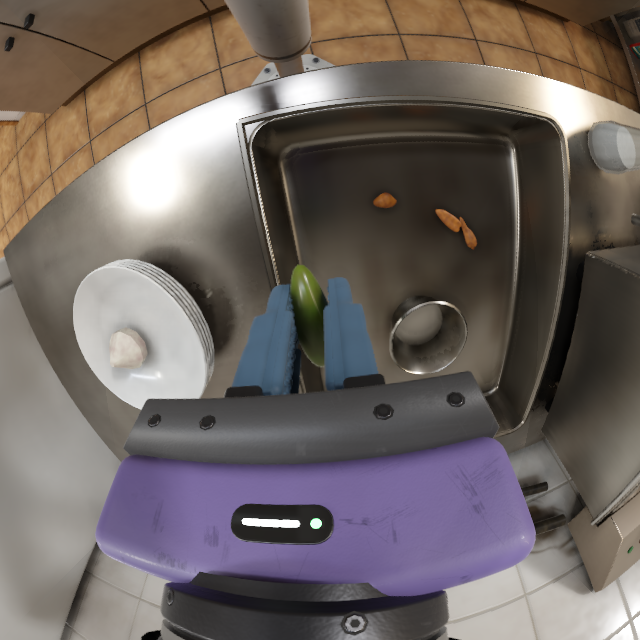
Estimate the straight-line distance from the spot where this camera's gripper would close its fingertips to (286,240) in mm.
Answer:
97

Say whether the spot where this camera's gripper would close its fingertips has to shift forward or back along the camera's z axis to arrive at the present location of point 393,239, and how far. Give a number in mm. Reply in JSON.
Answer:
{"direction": "forward", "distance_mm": 93}

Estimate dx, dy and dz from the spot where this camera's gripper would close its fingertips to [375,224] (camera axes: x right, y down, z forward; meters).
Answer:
(0.055, -0.078, 0.088)

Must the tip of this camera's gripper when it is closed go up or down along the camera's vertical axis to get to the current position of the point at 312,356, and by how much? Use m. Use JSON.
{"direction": "down", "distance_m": 0.029}

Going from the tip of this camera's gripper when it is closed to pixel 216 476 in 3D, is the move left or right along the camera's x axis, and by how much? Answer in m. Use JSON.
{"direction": "left", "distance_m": 0.018}

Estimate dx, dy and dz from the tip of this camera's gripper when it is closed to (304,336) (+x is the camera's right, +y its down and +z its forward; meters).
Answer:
(-0.004, 0.018, -0.011)

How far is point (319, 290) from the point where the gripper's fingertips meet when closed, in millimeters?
15

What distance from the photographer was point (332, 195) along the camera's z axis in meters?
0.230

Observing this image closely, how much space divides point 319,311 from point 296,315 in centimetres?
1.2

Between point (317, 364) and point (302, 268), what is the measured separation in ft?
0.177

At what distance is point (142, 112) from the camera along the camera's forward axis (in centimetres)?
71.9

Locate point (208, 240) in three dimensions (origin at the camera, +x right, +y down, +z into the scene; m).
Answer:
(-0.110, -0.078, 0.252)

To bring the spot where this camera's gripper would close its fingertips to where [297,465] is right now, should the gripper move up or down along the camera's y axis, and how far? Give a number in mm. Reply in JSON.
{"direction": "down", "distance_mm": 39}

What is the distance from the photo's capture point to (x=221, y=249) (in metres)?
0.256

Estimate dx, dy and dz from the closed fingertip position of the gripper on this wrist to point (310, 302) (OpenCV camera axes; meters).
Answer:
(-0.001, 0.001, -0.018)

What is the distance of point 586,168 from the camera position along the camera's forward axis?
191 mm

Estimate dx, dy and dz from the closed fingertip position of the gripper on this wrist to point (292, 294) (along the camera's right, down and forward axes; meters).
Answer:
(-0.010, -0.004, -0.014)

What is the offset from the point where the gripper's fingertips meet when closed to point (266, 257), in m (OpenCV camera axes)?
(-0.033, -0.034, 0.034)

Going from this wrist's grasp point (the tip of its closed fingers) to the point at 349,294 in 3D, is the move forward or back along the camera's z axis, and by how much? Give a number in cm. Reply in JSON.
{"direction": "back", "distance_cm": 2.5}

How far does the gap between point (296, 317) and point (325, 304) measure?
16 millimetres
